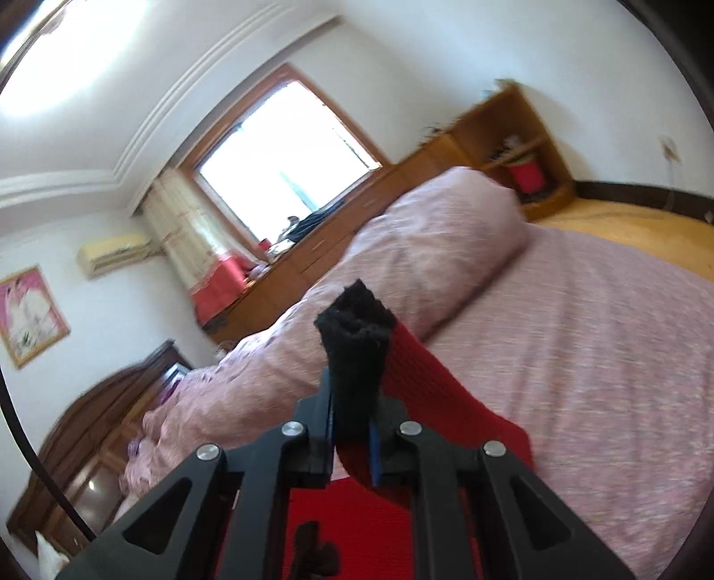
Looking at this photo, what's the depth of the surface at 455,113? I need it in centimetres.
Roughly 176.5 cm

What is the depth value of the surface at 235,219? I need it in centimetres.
Roughly 258.1 cm

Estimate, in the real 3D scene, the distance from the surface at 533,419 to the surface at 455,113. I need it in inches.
Roughly 96.9 in

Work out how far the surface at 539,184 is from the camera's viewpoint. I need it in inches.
Roughly 49.4 in

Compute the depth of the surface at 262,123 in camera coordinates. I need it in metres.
Roughly 2.246 m

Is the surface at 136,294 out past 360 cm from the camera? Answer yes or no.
No

